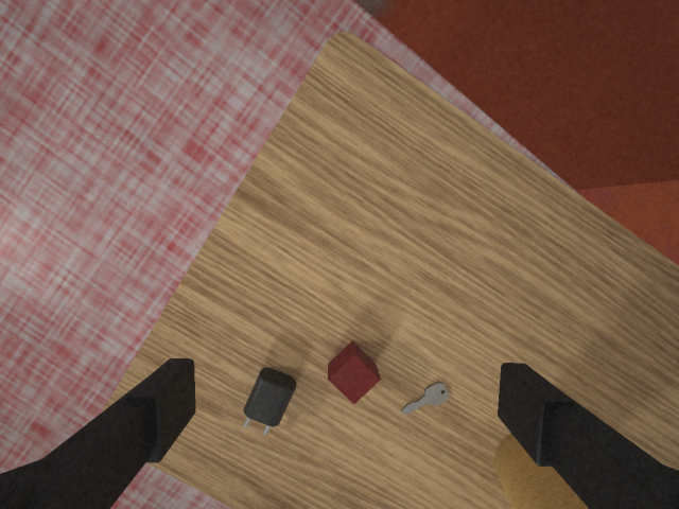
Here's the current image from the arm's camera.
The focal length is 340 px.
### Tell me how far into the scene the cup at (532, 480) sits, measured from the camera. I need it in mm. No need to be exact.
272mm

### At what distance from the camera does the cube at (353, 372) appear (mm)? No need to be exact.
282mm

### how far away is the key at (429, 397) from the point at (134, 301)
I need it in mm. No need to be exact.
282mm

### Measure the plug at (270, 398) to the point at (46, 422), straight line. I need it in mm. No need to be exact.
214mm

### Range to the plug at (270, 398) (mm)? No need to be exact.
289mm

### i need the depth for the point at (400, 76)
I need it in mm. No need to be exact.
286mm

